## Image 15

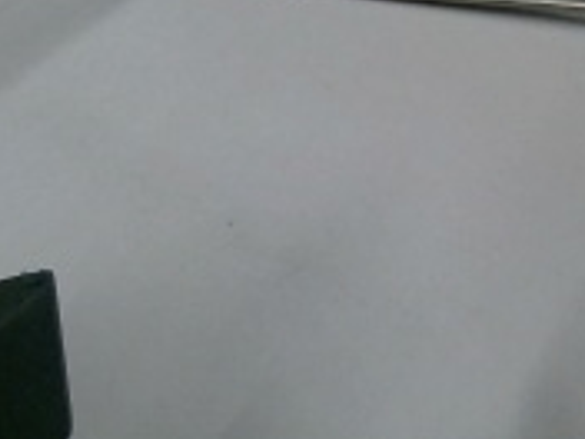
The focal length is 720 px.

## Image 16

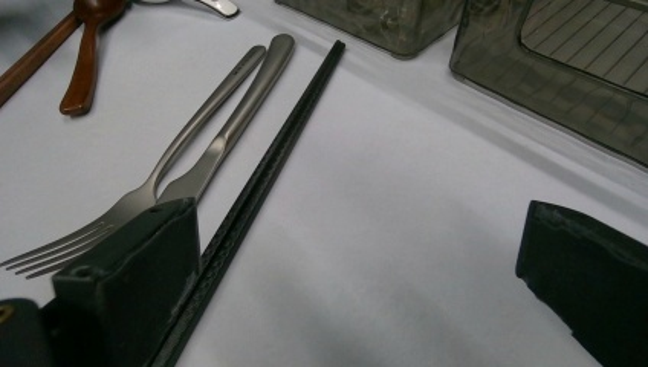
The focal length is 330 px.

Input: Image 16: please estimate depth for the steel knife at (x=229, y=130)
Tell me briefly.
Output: 19 cm or so.
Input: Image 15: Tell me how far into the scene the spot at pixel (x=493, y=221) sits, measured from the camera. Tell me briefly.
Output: Somewhere near 16 cm.
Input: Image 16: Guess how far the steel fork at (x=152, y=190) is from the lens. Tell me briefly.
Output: Looks like 17 cm.
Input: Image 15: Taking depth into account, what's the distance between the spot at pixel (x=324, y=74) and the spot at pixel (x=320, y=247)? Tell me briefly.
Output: About 6 cm.
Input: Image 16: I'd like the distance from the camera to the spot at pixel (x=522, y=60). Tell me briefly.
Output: 16 cm or so.
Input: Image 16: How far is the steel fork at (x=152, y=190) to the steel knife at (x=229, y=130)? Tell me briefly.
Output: Roughly 5 cm in a straight line.
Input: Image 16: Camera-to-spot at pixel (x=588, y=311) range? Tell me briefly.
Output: The depth is 7 cm.
